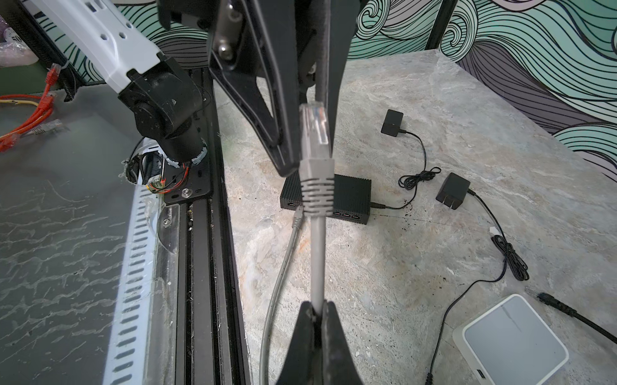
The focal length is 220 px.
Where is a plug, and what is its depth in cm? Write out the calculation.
Location: (453, 191)
Opposite edges: (446, 205), (461, 176)
Size in pixels = √((461 − 446)² + (205 − 176)²) = 33 px
Physical size ≈ 5.4 cm
Distance from the camera = focal length × physical size ÷ size in pixels = 220 × 5.4 ÷ 33 = 36.0 cm
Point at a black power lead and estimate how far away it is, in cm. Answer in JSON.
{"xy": [513, 261], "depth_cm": 31.0}
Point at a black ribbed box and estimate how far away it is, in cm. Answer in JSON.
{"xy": [352, 189], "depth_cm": 34.9}
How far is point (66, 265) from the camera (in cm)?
28.7
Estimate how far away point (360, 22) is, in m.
0.636
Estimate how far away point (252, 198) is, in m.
0.363
